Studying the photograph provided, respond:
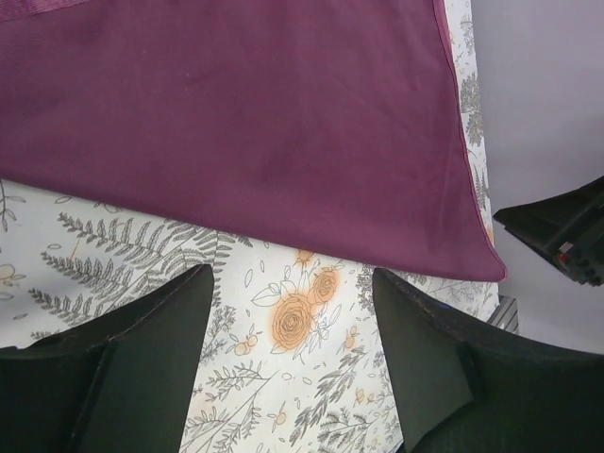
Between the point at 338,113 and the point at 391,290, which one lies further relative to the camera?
the point at 338,113

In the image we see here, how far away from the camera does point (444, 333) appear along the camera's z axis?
0.081m

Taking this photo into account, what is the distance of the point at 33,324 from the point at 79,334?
124 millimetres

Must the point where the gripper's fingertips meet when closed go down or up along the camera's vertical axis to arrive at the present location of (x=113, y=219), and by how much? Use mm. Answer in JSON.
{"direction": "up", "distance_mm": 23}

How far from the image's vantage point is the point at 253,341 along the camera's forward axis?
0.261m

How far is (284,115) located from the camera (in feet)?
0.843

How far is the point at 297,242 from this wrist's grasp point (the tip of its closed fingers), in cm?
12.6

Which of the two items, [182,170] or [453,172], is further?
[453,172]

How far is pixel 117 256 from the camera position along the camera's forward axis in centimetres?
19.5

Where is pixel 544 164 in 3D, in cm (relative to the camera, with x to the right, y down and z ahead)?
(32.8, -8.6, 48.2)

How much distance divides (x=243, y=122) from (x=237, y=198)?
0.161ft

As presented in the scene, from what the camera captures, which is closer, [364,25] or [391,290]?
[391,290]

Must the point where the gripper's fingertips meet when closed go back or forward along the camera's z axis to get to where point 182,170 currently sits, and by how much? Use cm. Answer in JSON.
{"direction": "forward", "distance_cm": 6.3}

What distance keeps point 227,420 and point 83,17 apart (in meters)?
0.250

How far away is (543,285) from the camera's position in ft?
1.861

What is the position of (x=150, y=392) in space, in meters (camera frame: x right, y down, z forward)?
(-0.034, 0.039, 0.088)

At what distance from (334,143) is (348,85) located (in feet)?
0.165

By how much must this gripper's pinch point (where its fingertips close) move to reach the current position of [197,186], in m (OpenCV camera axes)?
(-0.056, -0.044, 0.070)

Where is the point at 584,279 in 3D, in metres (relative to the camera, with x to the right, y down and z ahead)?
(0.269, 0.046, 0.339)

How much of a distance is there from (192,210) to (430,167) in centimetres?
27.6

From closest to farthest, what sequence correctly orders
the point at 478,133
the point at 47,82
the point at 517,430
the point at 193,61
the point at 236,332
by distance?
the point at 517,430 < the point at 47,82 < the point at 193,61 < the point at 236,332 < the point at 478,133

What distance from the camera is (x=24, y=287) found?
6.65 inches

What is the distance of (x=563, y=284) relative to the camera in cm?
54.4

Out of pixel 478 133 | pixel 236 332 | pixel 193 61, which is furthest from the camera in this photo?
pixel 478 133

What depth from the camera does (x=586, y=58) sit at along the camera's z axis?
40.7 centimetres

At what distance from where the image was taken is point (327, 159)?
0.288 m

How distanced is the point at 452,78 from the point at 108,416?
1.461 ft
